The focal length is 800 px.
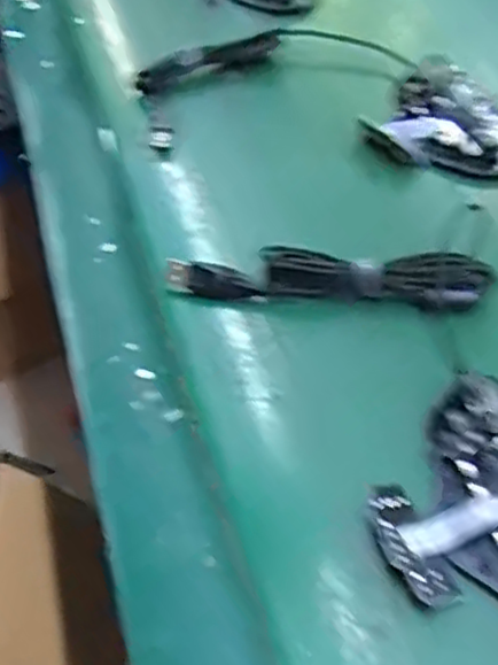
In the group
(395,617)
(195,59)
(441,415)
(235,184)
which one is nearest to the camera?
(395,617)

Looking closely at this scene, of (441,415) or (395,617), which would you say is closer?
(395,617)

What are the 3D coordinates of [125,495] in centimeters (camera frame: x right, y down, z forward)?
(-5.5, 7.2, 35.3)

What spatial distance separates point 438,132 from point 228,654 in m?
0.347

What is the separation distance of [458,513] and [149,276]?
0.220 meters

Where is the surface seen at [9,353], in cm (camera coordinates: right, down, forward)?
(-39.8, 3.4, 132.7)

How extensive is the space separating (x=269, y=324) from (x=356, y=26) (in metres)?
0.377

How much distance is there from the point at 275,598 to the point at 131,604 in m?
0.058

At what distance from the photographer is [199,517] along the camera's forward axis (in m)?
0.341

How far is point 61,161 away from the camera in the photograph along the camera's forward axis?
1.771ft

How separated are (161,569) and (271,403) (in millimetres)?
99

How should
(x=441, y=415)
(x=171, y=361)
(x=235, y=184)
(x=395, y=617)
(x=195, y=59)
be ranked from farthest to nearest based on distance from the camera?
(x=195, y=59)
(x=235, y=184)
(x=171, y=361)
(x=441, y=415)
(x=395, y=617)

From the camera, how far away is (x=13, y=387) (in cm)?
135.9

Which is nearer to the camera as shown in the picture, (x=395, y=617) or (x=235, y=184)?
(x=395, y=617)

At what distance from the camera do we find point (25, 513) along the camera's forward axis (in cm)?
76.2

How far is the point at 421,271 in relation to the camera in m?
0.421

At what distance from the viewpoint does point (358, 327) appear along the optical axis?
419 millimetres

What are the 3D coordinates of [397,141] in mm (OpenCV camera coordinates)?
(92, -118, 509)

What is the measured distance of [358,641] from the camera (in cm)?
30.5

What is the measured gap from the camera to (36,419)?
1378mm

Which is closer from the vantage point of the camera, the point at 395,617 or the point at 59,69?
the point at 395,617

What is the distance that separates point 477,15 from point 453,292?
47.6 cm

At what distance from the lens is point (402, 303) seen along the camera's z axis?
0.426m
